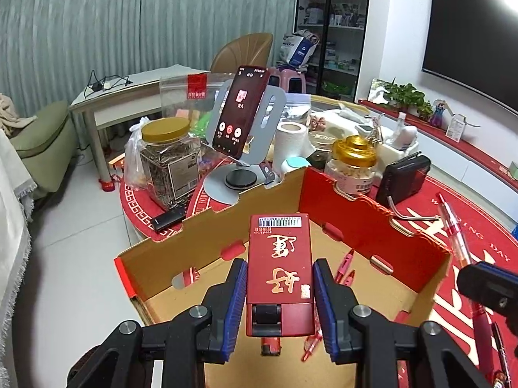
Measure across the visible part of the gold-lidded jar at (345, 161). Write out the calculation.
Real size ≈ 8.8 cm
Endpoints: (329, 156), (374, 171)
Size in the image = √((374 − 329)² + (171 − 156)²) = 47 px
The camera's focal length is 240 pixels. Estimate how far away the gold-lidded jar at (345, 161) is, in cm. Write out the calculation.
Distance = focal length × real size ÷ size in the image = 240 × 8.8 ÷ 47 = 44.9 cm
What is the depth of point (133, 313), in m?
0.64
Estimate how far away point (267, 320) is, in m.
0.11
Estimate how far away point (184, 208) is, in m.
0.48
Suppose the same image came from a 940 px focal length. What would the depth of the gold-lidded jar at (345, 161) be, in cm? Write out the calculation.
Distance = focal length × real size ÷ size in the image = 940 × 8.8 ÷ 47 = 176.0 cm
